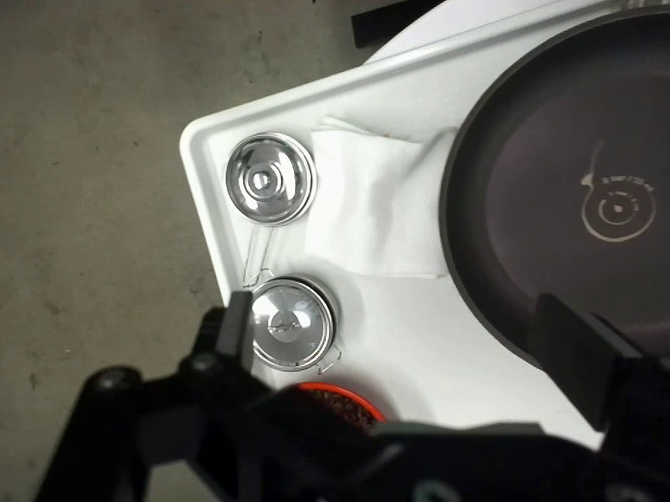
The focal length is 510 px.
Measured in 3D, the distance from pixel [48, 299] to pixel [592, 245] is 1627 millimetres.
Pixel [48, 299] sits 1607 millimetres from the camera.
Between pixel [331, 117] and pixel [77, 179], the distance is 1247 millimetres.
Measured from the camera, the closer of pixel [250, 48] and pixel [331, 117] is pixel [331, 117].
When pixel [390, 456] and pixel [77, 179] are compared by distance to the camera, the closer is pixel [390, 456].
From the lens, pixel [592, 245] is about 497 millimetres away.
